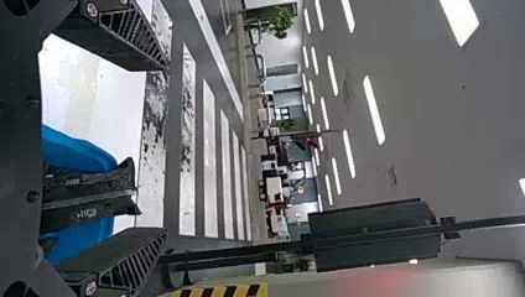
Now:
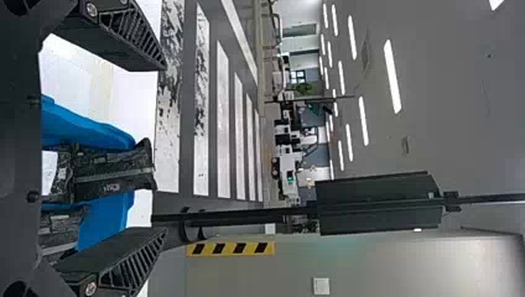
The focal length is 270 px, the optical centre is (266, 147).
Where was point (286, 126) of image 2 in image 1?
[273, 162]
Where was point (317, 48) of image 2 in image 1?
[300, 87]
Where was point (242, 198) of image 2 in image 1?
[230, 237]
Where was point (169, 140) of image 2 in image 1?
[153, 177]
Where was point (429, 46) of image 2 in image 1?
[405, 80]
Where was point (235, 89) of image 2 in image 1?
[222, 126]
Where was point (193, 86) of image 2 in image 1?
[180, 121]
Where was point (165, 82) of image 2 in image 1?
[151, 118]
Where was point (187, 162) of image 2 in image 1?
[172, 200]
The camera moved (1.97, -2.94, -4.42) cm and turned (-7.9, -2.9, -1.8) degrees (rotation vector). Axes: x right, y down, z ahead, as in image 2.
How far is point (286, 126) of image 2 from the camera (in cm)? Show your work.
Same point in image 1: (273, 162)
Lens distortion: small
With the camera's turn undone = (273, 162) rotated by (7.9, 2.9, 1.8) degrees = (287, 125)
Disparity in x = 287 - 286 = 1 px, too small to triangulate
Estimated depth ≈ 990.6 cm
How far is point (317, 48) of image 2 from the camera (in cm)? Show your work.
Same point in image 1: (300, 87)
Lens distortion: small
With the camera's turn undone = (300, 87) rotated by (7.9, 2.9, 1.8) degrees = (318, 47)
Disparity in x = 318 - 317 = 1 px, too small to triangulate
Estimated depth ≈ 1139.8 cm
